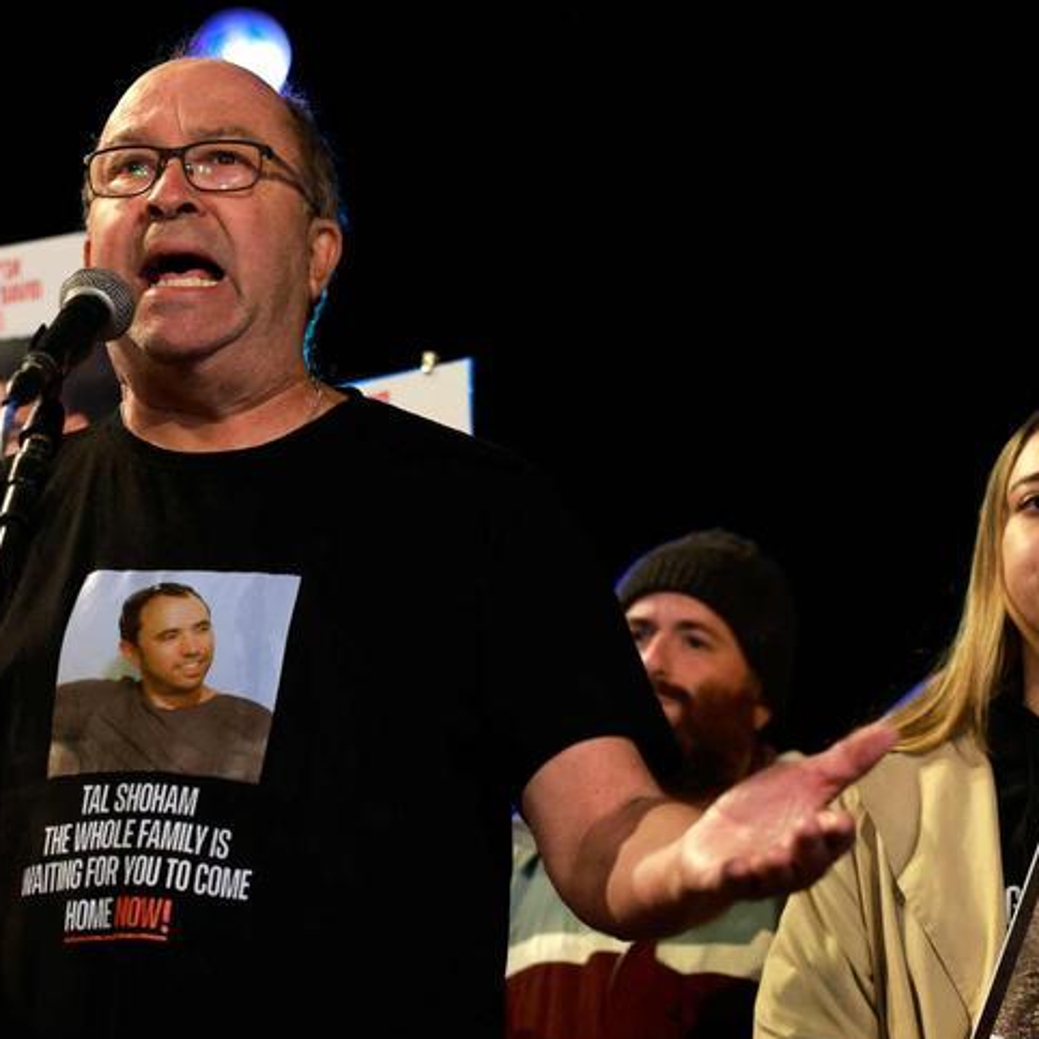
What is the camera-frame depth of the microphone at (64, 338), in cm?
221.3
